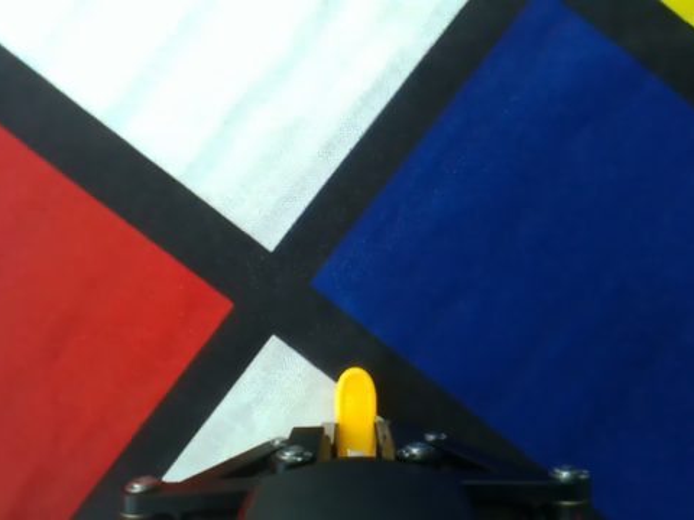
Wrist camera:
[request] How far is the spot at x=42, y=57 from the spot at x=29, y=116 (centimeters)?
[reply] roughly 2.5 centimeters
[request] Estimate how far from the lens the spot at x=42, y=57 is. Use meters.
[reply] roughly 0.278 meters
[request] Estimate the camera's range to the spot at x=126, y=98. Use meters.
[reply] roughly 0.277 meters
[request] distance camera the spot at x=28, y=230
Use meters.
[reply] roughly 0.280 meters
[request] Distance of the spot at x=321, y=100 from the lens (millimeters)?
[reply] roughly 274 millimeters
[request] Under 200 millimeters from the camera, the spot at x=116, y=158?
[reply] no
